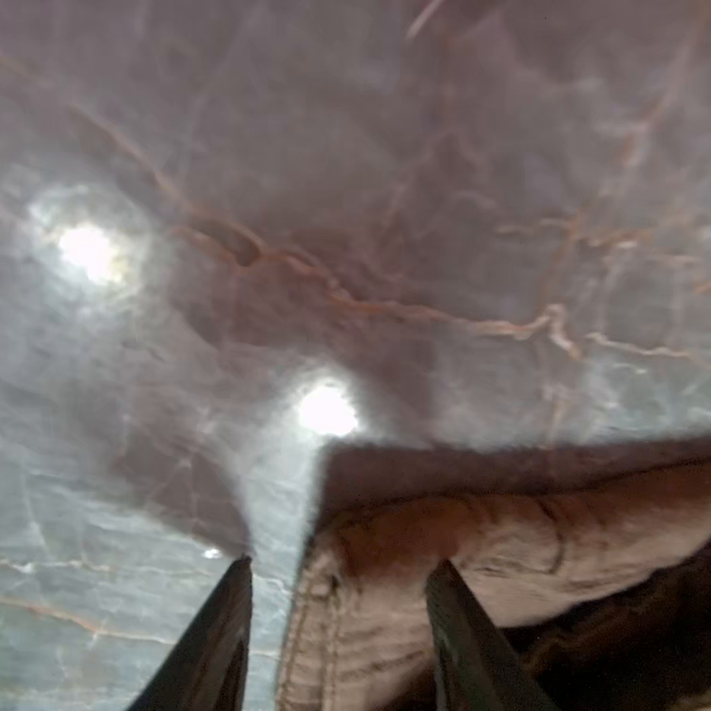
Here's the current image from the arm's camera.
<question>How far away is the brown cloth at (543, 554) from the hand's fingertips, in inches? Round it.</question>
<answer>2</answer>
